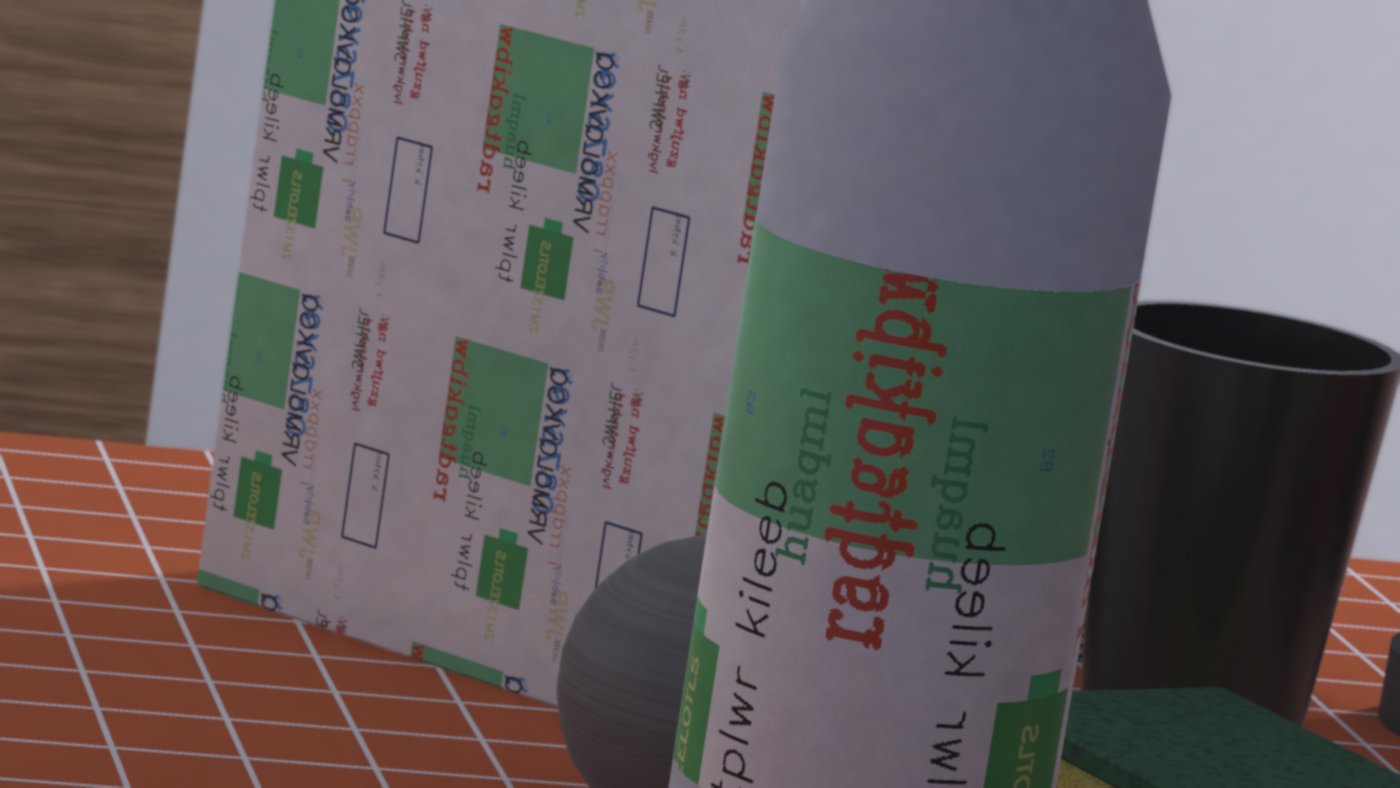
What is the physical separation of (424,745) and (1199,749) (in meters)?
0.177

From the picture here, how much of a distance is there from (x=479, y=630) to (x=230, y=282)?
2908mm

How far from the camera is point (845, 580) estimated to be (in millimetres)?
1060

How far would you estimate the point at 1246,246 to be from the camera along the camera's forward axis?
400.3 centimetres

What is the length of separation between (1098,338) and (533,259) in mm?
236

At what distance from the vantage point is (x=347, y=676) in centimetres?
127.6

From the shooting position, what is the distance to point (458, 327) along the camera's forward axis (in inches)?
50.47

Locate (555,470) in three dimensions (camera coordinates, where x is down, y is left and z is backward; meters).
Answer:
(0.017, 0.033, -1.270)

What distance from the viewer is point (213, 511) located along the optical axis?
4.360 ft

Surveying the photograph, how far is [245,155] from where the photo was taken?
4.155 metres

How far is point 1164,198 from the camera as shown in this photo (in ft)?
13.157

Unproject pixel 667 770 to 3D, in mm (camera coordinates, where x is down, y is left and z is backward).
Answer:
(78, 7, -1153)

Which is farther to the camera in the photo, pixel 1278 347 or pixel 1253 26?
pixel 1253 26

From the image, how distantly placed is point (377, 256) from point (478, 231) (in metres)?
0.030

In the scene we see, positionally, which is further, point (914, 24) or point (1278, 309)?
point (1278, 309)

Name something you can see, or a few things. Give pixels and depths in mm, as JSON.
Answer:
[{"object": "cup", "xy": [1233, 501], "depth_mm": 1235}]

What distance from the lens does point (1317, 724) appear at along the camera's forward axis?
136.5 cm
